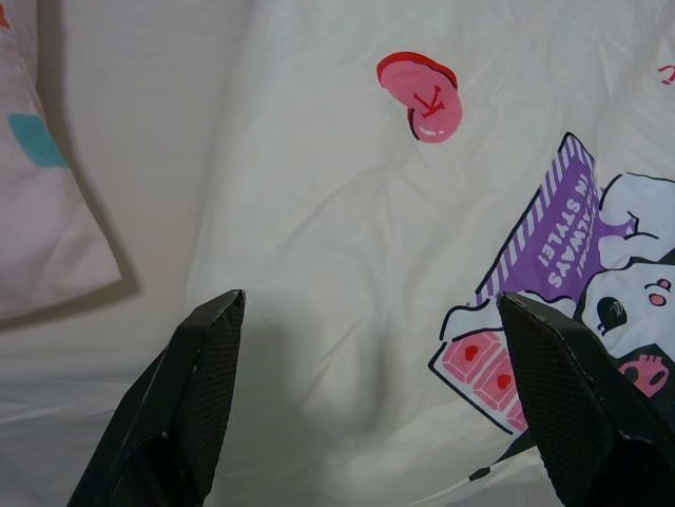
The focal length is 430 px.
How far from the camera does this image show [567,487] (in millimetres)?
78

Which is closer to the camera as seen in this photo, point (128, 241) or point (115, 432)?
point (115, 432)

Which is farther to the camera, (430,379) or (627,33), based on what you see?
(627,33)

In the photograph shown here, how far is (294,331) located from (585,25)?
0.36 m

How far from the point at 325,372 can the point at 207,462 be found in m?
0.16

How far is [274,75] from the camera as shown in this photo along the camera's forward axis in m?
0.29

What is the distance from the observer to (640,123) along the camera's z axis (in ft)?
1.09

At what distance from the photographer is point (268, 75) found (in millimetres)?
291

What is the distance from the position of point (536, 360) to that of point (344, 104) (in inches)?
9.20

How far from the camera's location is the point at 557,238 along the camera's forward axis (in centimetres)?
27.6

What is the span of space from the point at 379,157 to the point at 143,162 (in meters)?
0.16

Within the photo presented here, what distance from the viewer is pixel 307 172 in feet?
0.86

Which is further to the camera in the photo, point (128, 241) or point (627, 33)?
point (627, 33)

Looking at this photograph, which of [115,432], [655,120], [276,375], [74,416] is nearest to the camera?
[115,432]

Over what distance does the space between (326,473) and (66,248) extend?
0.19 m

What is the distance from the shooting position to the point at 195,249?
24.7cm

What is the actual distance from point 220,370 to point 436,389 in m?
0.19

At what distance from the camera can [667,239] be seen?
29.8cm

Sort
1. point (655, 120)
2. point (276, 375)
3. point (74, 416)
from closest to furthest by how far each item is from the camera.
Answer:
point (276, 375) → point (74, 416) → point (655, 120)

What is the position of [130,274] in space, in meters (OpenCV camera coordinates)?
(-0.132, 0.016, 0.265)

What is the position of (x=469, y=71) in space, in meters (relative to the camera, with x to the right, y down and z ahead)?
(0.099, -0.134, 0.319)

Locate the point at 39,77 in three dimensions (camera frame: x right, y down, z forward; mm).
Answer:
(-214, -121, 298)

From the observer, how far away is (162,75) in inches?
12.78
